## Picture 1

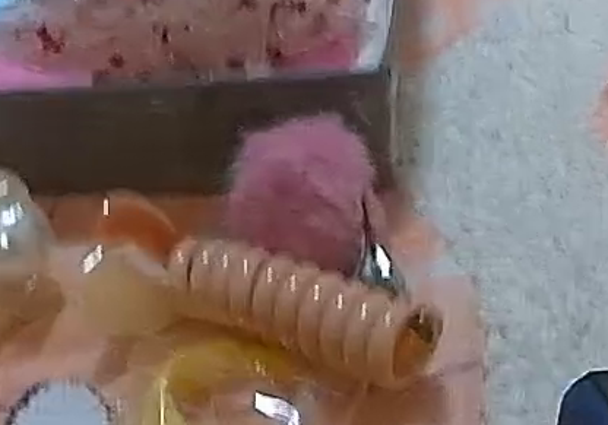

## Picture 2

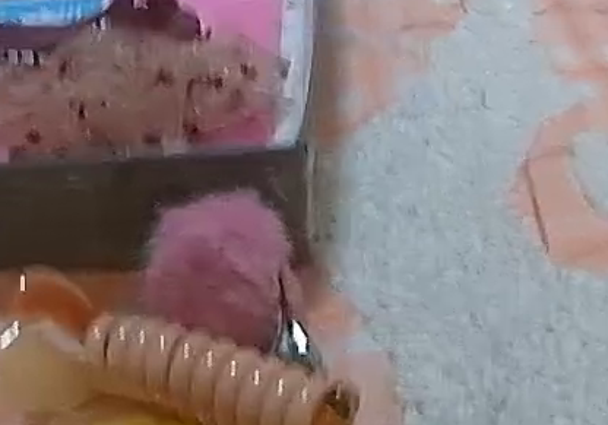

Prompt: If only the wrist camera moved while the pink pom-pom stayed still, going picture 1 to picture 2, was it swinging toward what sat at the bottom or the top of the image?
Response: the top

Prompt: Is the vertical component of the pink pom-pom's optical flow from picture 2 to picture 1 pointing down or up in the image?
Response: up

